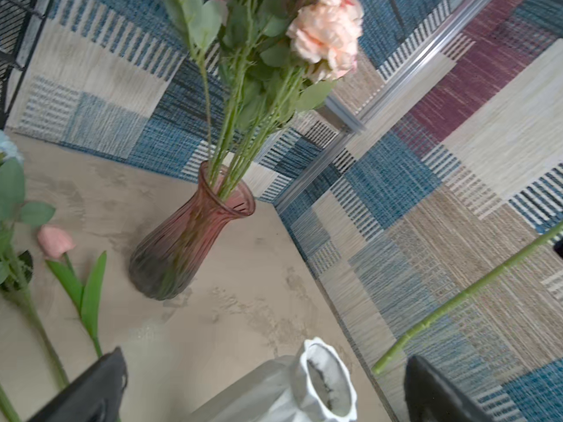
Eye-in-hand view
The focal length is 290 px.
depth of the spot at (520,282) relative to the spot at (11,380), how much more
360 millimetres
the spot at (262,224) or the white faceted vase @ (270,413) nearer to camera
the white faceted vase @ (270,413)
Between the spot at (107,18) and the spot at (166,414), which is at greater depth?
the spot at (107,18)
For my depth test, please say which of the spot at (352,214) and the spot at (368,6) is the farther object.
the spot at (352,214)
